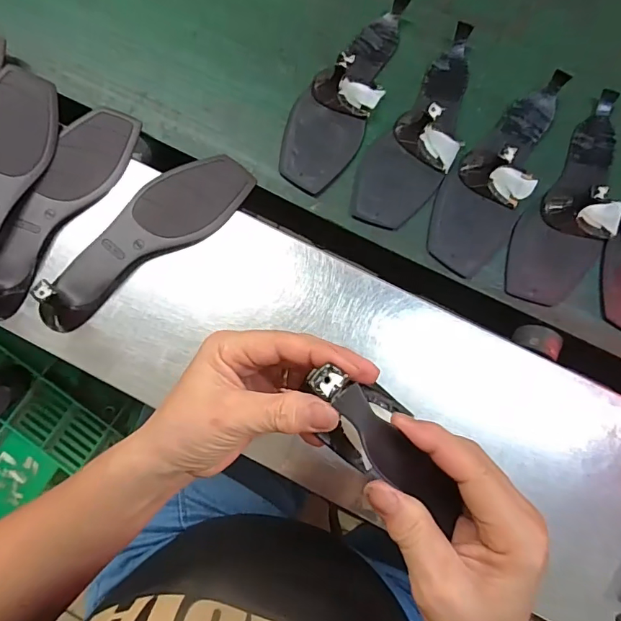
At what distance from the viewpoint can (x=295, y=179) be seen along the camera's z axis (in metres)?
0.462

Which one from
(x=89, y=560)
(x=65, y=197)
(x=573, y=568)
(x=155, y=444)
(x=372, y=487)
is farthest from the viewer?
(x=65, y=197)

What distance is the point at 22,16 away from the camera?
1.676 ft

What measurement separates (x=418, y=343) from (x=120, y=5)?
1.613 ft

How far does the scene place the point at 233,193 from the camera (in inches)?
17.35

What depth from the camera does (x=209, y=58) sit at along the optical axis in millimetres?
502

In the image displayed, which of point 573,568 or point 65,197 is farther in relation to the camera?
point 65,197

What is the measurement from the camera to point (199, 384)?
25.9cm

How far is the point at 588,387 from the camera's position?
39.6 centimetres

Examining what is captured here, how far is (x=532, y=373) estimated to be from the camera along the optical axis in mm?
401

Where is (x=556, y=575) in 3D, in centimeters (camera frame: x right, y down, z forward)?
(21.0, 22.7, 38.9)

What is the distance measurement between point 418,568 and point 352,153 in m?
0.378

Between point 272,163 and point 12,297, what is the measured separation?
27.4 cm

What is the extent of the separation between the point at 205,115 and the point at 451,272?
0.985 ft

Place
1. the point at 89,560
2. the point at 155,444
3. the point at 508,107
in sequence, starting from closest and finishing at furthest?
the point at 155,444 → the point at 89,560 → the point at 508,107

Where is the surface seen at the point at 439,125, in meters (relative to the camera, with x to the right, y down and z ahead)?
(0.131, -0.188, 0.469)

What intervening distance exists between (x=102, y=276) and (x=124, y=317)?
42 mm

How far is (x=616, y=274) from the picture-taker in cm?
44.3

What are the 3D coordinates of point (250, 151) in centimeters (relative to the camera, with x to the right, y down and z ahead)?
(-6.1, -16.2, 46.8)

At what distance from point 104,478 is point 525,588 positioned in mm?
229

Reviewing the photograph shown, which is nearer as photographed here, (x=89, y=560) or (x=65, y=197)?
(x=89, y=560)

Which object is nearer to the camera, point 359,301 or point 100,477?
point 100,477

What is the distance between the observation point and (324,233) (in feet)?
1.655
